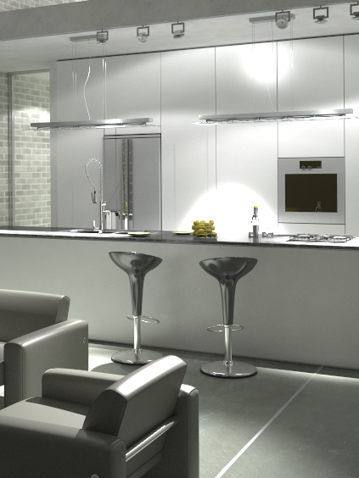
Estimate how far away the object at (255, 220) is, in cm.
690.2
